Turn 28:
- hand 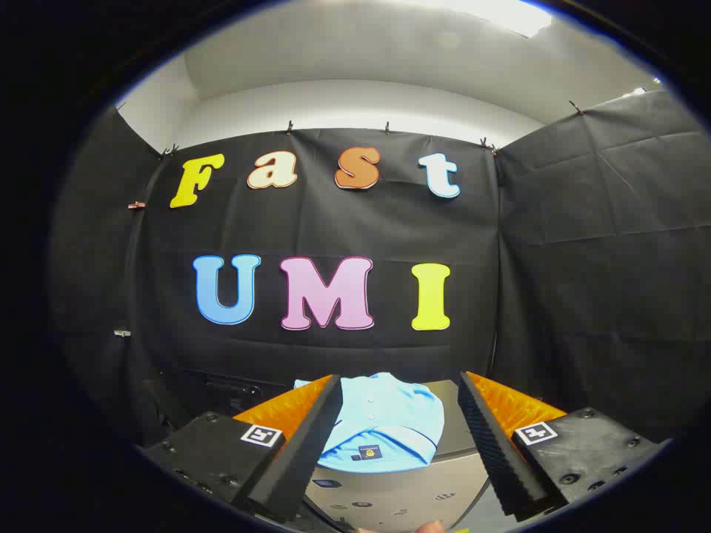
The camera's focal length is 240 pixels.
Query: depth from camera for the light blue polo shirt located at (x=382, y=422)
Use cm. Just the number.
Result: 32.8
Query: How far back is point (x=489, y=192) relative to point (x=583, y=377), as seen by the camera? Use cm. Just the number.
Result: 60.1
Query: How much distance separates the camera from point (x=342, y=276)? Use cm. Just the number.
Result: 94.9
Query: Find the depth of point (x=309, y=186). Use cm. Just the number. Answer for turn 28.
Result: 102.2
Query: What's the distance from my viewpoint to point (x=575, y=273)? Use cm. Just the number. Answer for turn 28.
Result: 61.3
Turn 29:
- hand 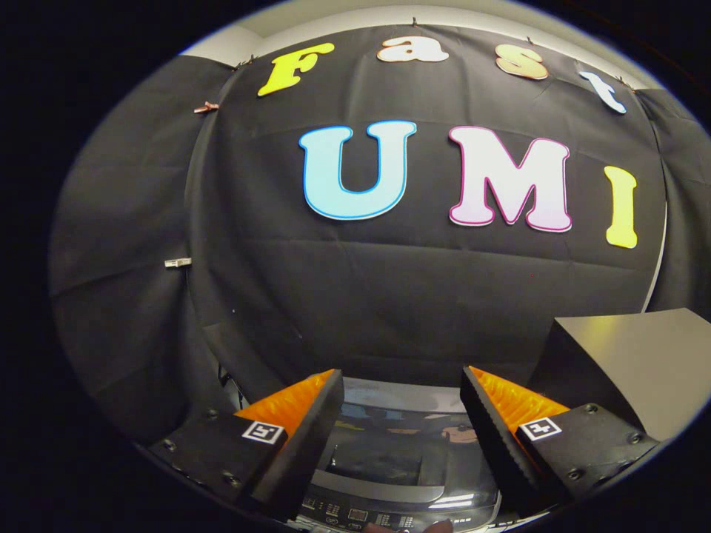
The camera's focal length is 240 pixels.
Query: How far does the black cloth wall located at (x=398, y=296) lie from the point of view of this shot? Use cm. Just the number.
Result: 62.1
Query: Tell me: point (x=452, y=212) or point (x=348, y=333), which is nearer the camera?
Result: point (x=452, y=212)
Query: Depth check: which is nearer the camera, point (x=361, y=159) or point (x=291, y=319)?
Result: point (x=361, y=159)
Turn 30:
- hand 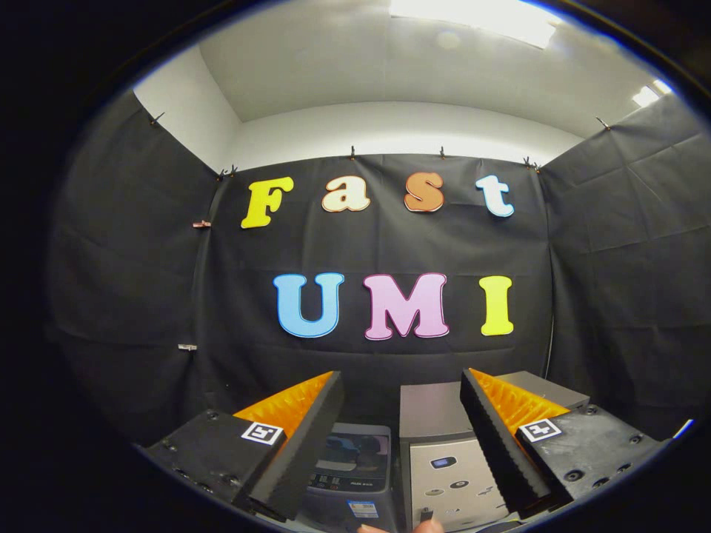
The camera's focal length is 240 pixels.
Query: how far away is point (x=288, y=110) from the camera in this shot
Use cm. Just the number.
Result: 209.4
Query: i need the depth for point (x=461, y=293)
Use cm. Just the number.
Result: 97.8
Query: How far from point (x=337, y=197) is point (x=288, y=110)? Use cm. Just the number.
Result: 195.8
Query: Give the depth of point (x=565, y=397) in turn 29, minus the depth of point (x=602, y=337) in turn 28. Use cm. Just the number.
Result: -30.5
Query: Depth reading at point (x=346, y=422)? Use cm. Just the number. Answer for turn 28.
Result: 33.0
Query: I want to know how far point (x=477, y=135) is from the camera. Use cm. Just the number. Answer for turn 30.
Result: 169.4
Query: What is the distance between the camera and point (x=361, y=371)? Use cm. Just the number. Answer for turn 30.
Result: 92.6
